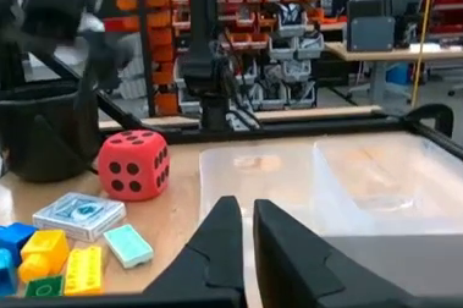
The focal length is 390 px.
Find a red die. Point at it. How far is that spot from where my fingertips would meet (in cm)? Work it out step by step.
Where the fingertips would meet: at (250, 213), depth ≈ 10.9 cm
Red die: at (134, 163), depth ≈ 51.2 cm
Forward = object depth - fingertip depth = 51.2 - 10.9 = 40.3 cm
Right of the fingertips ≈ -11.1 cm
Down from the fingertips ≈ 0.3 cm
Straight-line distance = sqrt(forward^2 + right^2 + down^2) = sqrt(40.3^2 + (-11.1)^2 + 0.3^2) = 41.8 cm
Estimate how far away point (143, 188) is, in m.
0.52
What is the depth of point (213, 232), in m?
0.08
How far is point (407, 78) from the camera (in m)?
4.05
